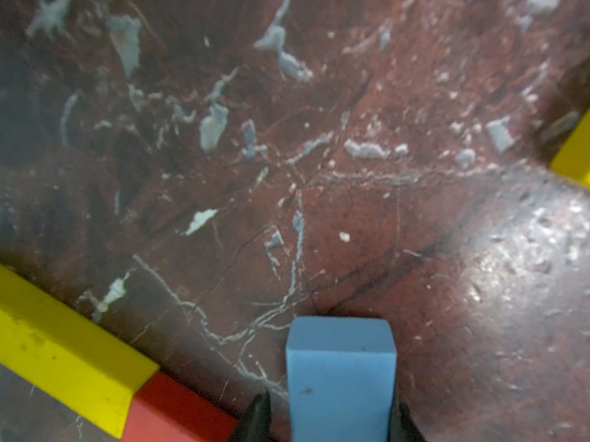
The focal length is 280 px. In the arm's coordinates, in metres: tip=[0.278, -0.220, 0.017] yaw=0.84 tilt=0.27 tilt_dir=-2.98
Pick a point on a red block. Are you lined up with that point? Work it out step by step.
Red block: at (179, 430)
Spot straight below the gripper: (324, 404)
Error right in the picture: about -0.053 m
Error up in the picture: about -0.014 m
Picture right, in the arm's axes = (cos(yaw), sin(yaw)) = (cos(0.84), sin(0.84)) = (0.667, 0.745)
Picture up, in the arm's axes = (-sin(yaw), cos(yaw)) = (-0.745, 0.667)
Move = error right * picture right + error up * picture up = -0.053 * (0.667, 0.745) + (-0.014) * (-0.745, 0.667) = (-0.025, -0.049) m
New position = tip + move = (0.278, -0.220) + (-0.025, -0.049) = (0.253, -0.269) m
Length of the move = sqrt((-0.025)^2 + (-0.049)^2) = 0.055 m
Lined up (within 0.02 m)? 0.055 >= 0.02, so no
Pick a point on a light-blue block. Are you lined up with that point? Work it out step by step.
Light-blue block: at (339, 350)
Spot straight below the gripper: (324, 404)
Error right in the picture: about 0.006 m
Error up in the picture: about 0.031 m
Picture right, in the arm's axes = (cos(yaw), sin(yaw)) = (cos(0.84), sin(0.84)) = (0.667, 0.745)
Picture up, in the arm's axes = (-sin(yaw), cos(yaw)) = (-0.745, 0.667)
Move = error right * picture right + error up * picture up = 0.006 * (0.667, 0.745) + 0.031 * (-0.745, 0.667) = (-0.019, 0.025) m
New position = tip + move = (0.278, -0.220) + (-0.019, 0.025) = (0.259, -0.195) m
Length of the move = sqrt((-0.019)^2 + 0.025^2) = 0.031 m
Lined up (within 0.02 m)? 0.031 >= 0.02, so no
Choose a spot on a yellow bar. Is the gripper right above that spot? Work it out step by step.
Yellow bar: at (24, 328)
Spot straight below the gripper: (324, 404)
Error right in the picture: about -0.114 m
Error up in the picture: about 0.019 m
Picture right, in the arm's axes = (cos(yaw), sin(yaw)) = (cos(0.84), sin(0.84)) = (0.667, 0.745)
Picture up, in the arm's axes = (-sin(yaw), cos(yaw)) = (-0.745, 0.667)
Move = error right * picture right + error up * picture up = -0.114 * (0.667, 0.745) + 0.019 * (-0.745, 0.667) = (-0.090, -0.072) m
New position = tip + move = (0.278, -0.220) + (-0.090, -0.072) = (0.188, -0.292) m
Length of the move = sqrt((-0.090)^2 + (-0.072)^2) = 0.115 m
Lined up (within 0.02 m)? 0.115 >= 0.02, so no
